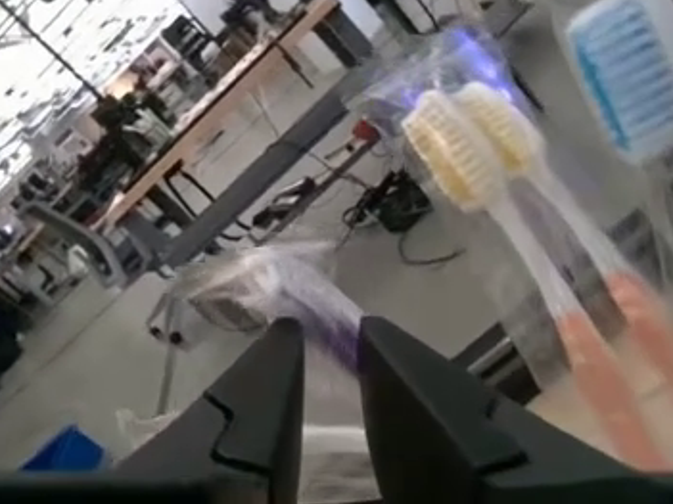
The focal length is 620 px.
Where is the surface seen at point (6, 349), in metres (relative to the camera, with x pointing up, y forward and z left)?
(-0.769, 4.623, 2.580)

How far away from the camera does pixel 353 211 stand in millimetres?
2821

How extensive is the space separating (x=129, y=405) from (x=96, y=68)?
2042mm

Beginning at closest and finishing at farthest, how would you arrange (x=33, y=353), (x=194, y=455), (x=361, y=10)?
(x=194, y=455), (x=361, y=10), (x=33, y=353)

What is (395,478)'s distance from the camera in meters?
0.088

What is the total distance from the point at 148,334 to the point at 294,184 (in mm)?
1559

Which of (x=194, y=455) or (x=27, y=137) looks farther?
(x=27, y=137)

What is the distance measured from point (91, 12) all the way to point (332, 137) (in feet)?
6.159

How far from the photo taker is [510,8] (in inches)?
118.53

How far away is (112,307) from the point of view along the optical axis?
4.609 metres

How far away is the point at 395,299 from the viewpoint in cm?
215.5

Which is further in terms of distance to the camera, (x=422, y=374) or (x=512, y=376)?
(x=512, y=376)

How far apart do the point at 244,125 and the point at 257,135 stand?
0.082m

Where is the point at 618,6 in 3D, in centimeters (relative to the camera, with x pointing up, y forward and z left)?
(4.6, 12.0, -5.2)

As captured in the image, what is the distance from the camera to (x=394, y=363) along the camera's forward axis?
88 mm

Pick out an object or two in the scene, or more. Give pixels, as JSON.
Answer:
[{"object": "wrapped purple toothbrush", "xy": [286, 311]}]

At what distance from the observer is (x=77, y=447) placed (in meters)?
2.861

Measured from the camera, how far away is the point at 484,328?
1737mm
